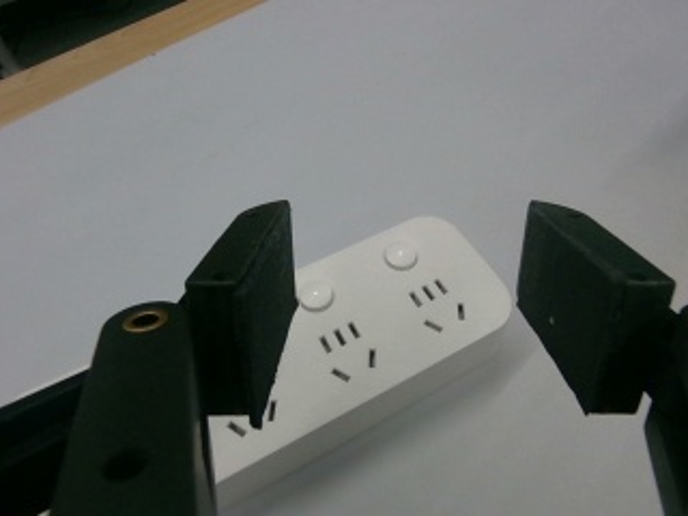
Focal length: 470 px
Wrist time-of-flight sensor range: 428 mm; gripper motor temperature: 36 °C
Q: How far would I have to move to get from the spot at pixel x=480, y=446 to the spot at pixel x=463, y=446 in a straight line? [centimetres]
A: 0.7
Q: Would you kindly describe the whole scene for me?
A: Two dark gripper fingers frame a white power strip with round buttons and groups of socket slots. It rests on a plain, pale surface, and a wood-coloured edge with a dark area beyond it shows in the upper left corner.
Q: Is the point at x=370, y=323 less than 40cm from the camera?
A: yes
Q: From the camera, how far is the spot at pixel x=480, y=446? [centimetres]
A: 19.2
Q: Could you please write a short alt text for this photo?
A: A dark robotic gripper is open above a white power strip on a pale surface.
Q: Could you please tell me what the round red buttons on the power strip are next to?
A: The round buttons are actually white rather than red, and they sit next to the groups of socket slots.
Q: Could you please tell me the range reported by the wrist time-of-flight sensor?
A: The wrist time-of-flight sensor reports a range of 428 mm.
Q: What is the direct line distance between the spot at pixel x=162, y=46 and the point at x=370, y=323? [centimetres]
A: 34.5
